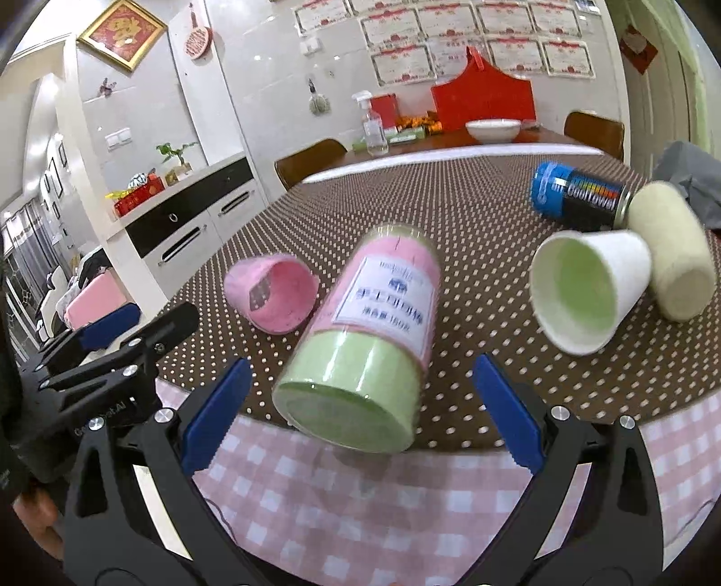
Of point (151, 198) and point (219, 171), the camera is closer to point (151, 198).
From the viewpoint of this photo, point (389, 478) is 4.6 inches away.
The camera sees point (429, 420) at a depth of 5.4 inches.
Point (412, 427) appears at a camera distance of 4.1 inches.
The camera is separated from point (324, 254) by 13.4 inches.
The real-world distance between point (324, 254) and point (483, 464) is approximately 11.2 inches.
From the viewpoint of this photo, point (483, 464) is 4.2 inches away.
The straight-line distance between point (219, 171) and point (389, 478) is 61.0 inches.
